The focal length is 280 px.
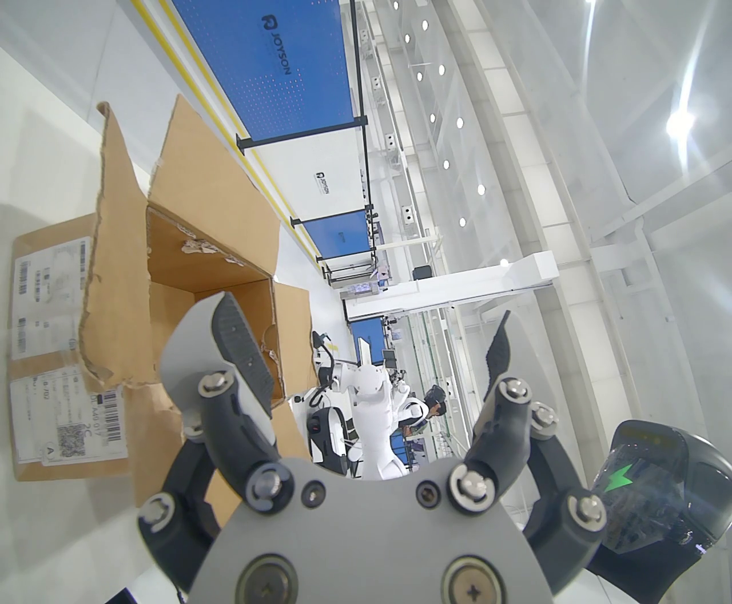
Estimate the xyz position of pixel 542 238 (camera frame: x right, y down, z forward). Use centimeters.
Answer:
(298.4, -111.5, 477.2)

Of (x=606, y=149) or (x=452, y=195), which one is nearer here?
(x=606, y=149)

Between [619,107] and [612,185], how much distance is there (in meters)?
1.088

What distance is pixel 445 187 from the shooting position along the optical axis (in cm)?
716.1

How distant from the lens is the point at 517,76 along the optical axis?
4976 mm

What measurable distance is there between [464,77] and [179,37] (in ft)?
20.269

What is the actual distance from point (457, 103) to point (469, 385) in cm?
670.7

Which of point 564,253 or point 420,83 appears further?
point 420,83

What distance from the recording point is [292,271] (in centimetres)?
341.8

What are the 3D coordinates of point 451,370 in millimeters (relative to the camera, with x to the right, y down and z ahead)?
(1991, 1749, 6959)

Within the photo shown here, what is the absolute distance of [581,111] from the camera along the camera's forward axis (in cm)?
407.1

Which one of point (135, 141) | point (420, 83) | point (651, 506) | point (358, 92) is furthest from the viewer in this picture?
point (420, 83)

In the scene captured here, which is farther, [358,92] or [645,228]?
[645,228]

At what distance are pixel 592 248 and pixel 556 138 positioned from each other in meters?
2.028

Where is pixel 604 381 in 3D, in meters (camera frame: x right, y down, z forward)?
(3.774, 1.316, 4.303)

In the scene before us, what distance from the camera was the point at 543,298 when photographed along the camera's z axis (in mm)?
5261

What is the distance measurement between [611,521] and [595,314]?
5.302 meters

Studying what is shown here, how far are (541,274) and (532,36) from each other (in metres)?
4.257

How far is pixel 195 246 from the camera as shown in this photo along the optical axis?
33.2 cm

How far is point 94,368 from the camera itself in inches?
4.81

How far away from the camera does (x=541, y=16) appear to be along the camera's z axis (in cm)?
415.6

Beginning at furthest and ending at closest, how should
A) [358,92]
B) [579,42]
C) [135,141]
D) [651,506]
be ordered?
1. [579,42]
2. [358,92]
3. [135,141]
4. [651,506]

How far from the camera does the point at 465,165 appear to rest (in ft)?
20.416
